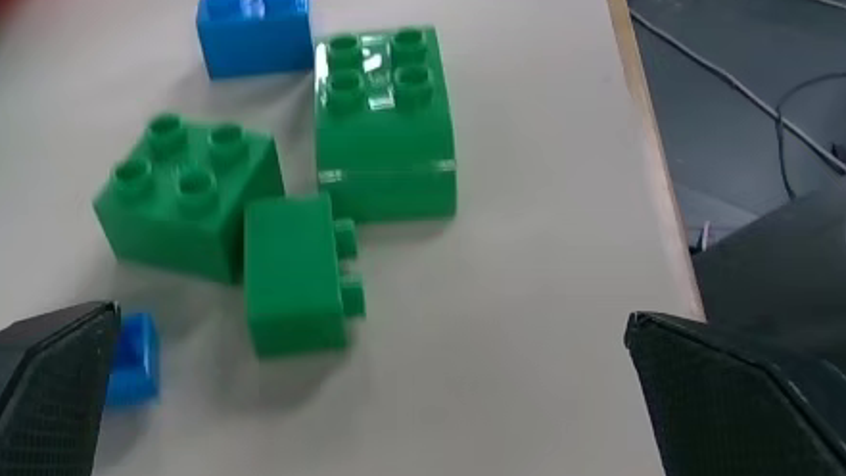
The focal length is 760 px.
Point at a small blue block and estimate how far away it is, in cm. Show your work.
Position in the image: (131, 359)
Edges: (132, 313), (132, 405)
Size in pixels = 405 - 313 = 92 px
Physical size: about 1.9 cm
Distance from the camera = focal length * physical size / size in pixels = 760 * 1.9 / 92 = 15.7 cm
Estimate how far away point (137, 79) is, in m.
0.234
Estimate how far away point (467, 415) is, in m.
0.145
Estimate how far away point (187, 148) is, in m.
0.179
